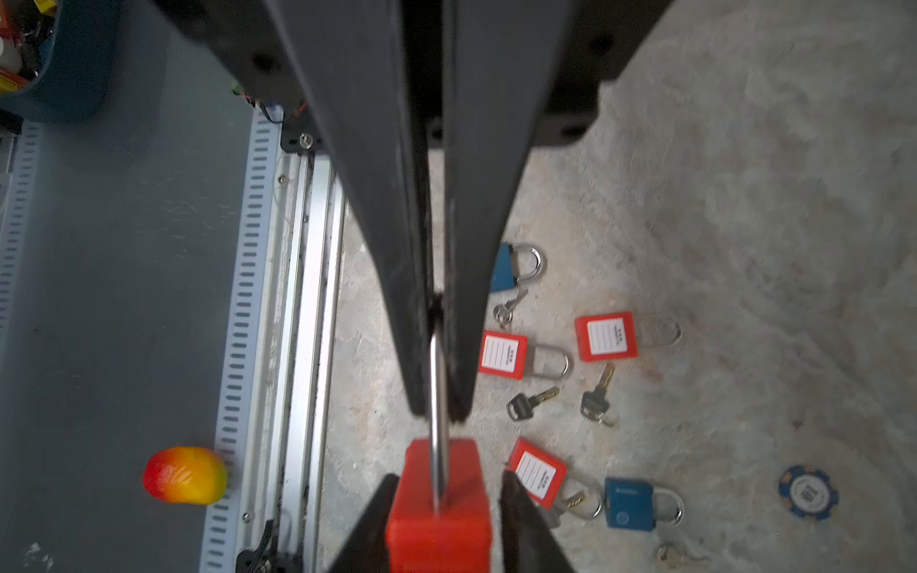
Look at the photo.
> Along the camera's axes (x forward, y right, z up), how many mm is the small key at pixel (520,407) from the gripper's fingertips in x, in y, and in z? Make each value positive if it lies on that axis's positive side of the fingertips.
218, 77, -39
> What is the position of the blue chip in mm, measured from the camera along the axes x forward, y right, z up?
267, 305, -141
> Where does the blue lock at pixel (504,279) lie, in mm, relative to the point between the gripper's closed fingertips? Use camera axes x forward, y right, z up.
219, 62, 76
